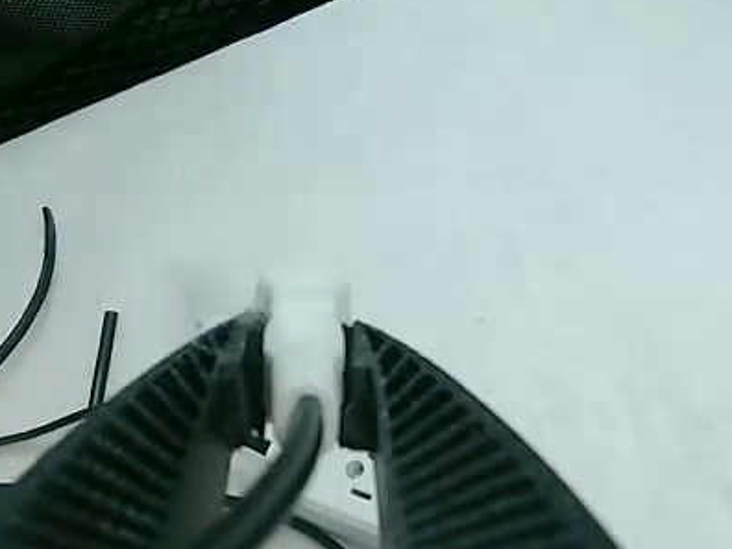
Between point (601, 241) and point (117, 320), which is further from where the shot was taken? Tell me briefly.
Between point (601, 241) and point (117, 320), the one that lies farther from the camera is point (117, 320).

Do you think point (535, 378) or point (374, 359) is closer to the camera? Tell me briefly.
Depth-wise, of point (535, 378) and point (374, 359), the nearer is point (374, 359).

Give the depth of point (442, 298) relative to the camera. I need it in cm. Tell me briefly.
Point (442, 298) is at a depth of 29.8cm.

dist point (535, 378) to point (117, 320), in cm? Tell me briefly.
A string stretched from point (535, 378) to point (117, 320) would measure 16.9cm.

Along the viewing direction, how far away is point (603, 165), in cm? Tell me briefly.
In camera coordinates, point (603, 165) has a depth of 31.2cm.

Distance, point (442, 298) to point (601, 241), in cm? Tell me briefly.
The estimated distance from point (601, 241) to point (442, 298) is 5.8cm.

